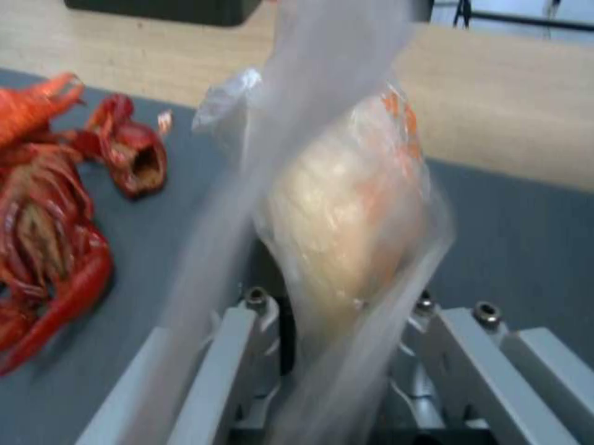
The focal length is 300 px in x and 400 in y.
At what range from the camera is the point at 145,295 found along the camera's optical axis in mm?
127

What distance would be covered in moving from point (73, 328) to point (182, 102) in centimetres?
14.6

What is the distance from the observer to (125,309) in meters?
0.124

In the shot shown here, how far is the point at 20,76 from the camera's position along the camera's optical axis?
0.787 ft

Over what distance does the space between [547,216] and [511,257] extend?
37 millimetres

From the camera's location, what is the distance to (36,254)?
11.9 centimetres

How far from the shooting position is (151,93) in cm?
23.2

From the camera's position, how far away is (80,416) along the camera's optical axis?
0.101 metres

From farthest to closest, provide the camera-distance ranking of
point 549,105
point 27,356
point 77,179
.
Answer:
point 549,105
point 77,179
point 27,356

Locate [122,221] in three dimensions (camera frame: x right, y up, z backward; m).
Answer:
(-0.092, 0.002, -0.153)

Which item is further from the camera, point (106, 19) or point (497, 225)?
point (106, 19)

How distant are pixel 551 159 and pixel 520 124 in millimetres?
33

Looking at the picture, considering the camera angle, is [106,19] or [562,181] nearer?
[562,181]

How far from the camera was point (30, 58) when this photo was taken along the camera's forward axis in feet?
0.862

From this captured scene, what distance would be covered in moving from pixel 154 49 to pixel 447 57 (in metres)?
0.274

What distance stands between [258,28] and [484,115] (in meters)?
0.227

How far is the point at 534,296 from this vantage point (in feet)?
0.426

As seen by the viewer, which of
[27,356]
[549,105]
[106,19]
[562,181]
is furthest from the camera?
[106,19]

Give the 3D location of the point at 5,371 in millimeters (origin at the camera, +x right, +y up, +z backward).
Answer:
(-104, -38, -105)

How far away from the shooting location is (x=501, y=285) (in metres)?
0.133

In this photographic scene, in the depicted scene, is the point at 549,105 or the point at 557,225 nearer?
the point at 557,225

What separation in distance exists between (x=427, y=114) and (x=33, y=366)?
0.242 m

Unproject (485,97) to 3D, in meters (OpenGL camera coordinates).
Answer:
(0.144, 0.076, -0.234)
